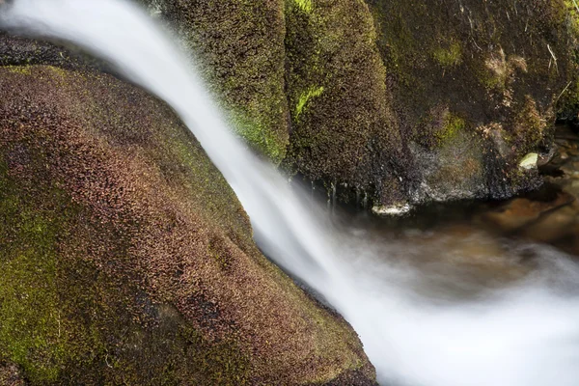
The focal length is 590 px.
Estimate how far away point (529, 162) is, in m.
8.590
